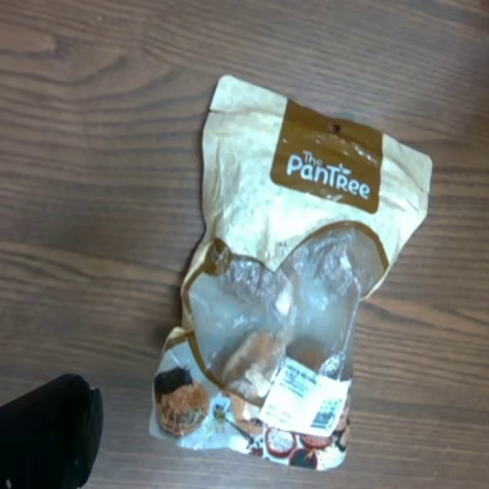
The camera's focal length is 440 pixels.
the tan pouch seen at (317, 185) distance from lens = 26 cm
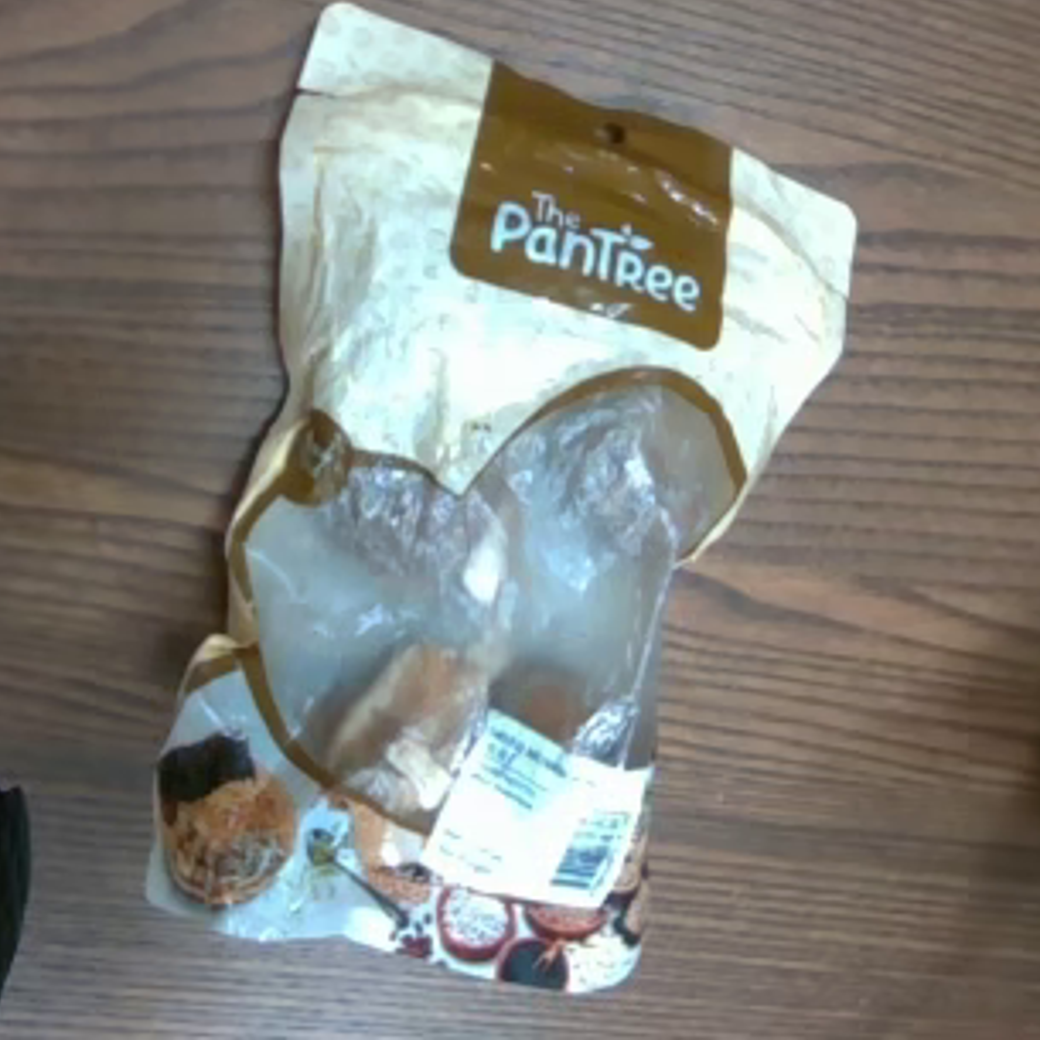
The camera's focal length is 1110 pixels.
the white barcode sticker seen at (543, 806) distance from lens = 27 cm
